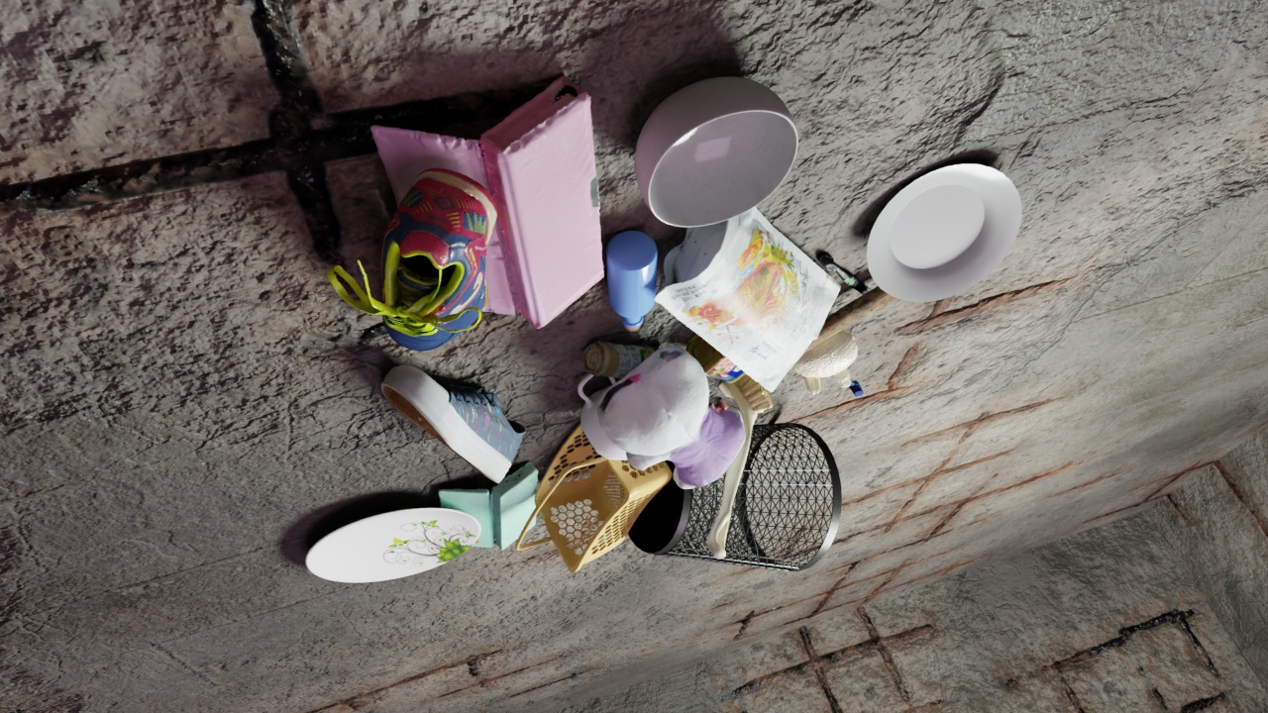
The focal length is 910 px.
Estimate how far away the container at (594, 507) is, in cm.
117.9
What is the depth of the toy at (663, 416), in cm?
102.5
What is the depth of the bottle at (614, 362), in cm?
102.7
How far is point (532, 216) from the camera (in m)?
0.71
